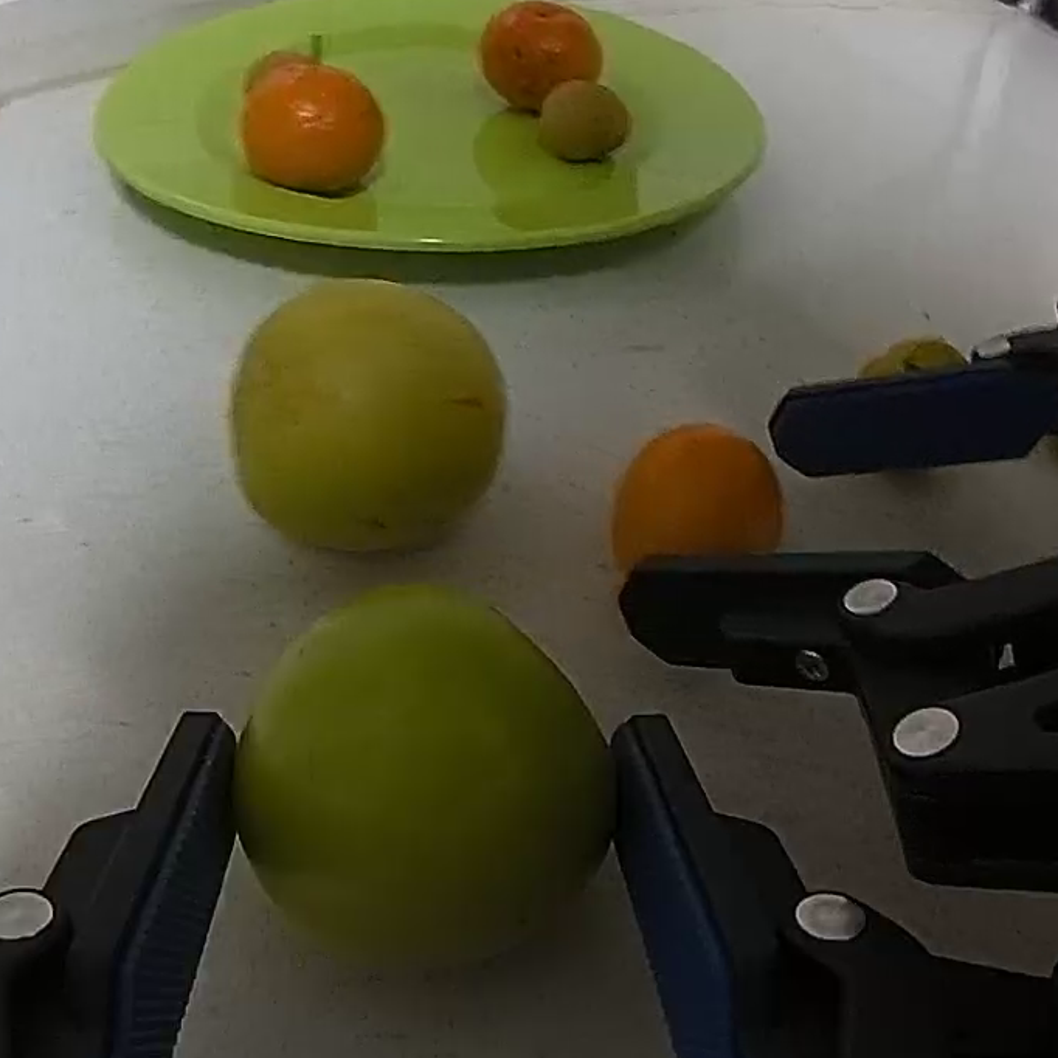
Question: As seen in the frame, should the orange at column 705, row 486 be carried up or down to reach the lime-green plate at column 463, row 179?
Answer: up

Question: Considering the gripper fingers open to 4 inches, is the large green apple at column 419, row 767 narrow enough to fit between them? (Y/N)
Answer: Y

Question: Which horizontal direction does the orange at column 705, row 486 take toward the lime-green plate at column 463, row 179 in this image, right or left?
Answer: left

Question: which way does the orange at column 705, row 486 need to move to get to the large green apple? left or right?
Answer: left

Question: Would getting the lime-green plate at column 463, row 179 to the large green apple involve moving it closer to the camera or farther from the camera?
Answer: closer

